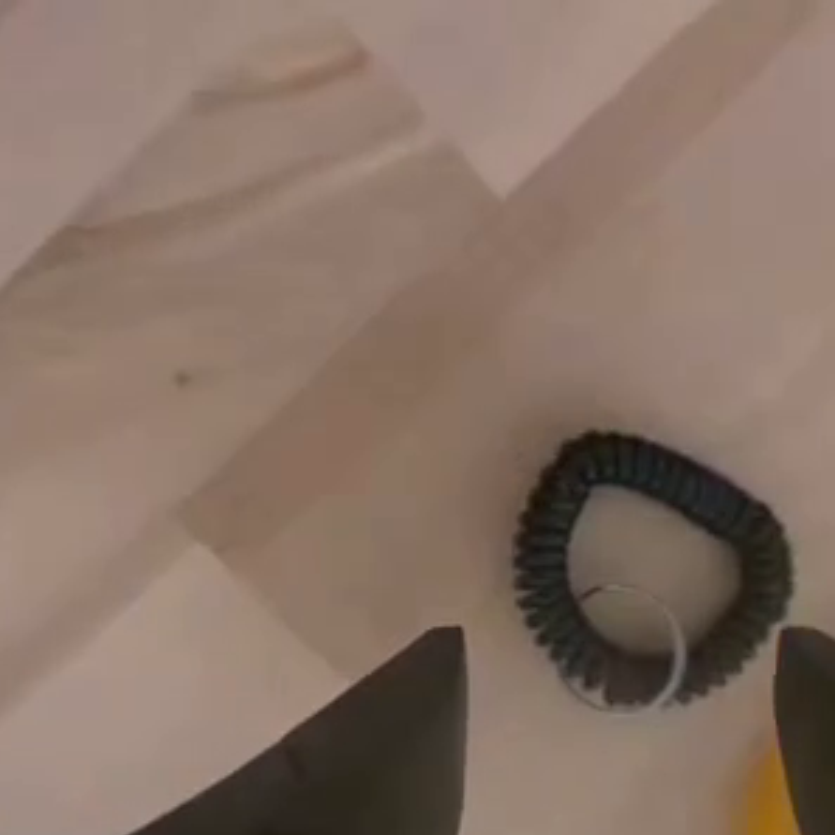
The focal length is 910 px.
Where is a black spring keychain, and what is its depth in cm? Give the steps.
Position in the image: (636, 678)
Edges: (522, 521), (760, 640)
Size in pixels = √((760 − 522)² + (640 − 521)²) = 266 px
True size ≈ 5.0 cm
Distance from the camera = focal length × true size / size in pixels = 910 × 5.0 / 266 = 17.1 cm
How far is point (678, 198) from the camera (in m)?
0.16
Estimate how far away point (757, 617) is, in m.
0.17
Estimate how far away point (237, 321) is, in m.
0.15
